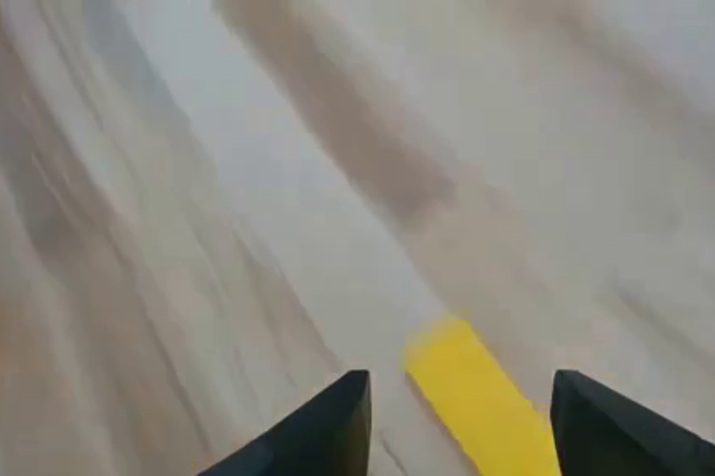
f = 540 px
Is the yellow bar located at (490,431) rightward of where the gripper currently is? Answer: Yes
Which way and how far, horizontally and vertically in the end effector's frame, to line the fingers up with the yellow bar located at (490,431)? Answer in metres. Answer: Right: 0.018 metres, down: 0.056 metres
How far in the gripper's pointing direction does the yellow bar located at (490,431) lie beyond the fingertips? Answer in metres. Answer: Approximately 0.069 metres
